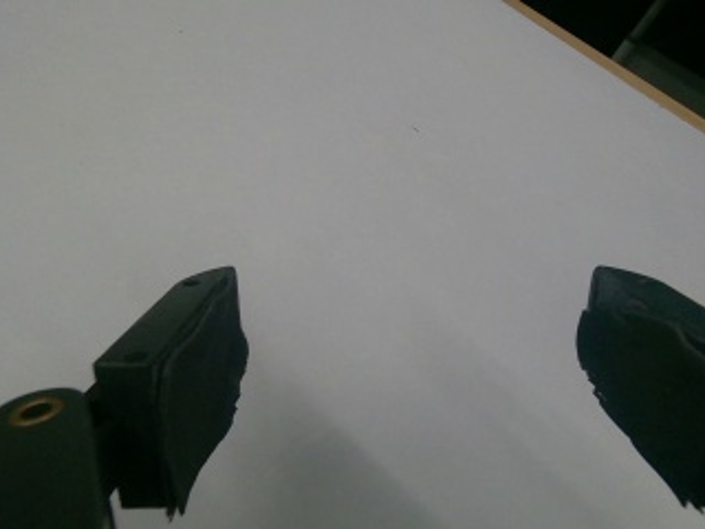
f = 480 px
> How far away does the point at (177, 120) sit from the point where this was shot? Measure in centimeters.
Depth: 19.2 centimetres.
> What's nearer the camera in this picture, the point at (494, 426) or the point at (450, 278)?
The point at (494, 426) is in front.
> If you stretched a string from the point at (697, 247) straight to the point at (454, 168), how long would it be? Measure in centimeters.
Estimated: 13.7 centimetres.
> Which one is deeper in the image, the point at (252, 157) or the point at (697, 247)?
The point at (697, 247) lies farther out.
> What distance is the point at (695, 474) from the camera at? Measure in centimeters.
Depth: 6.7 centimetres.
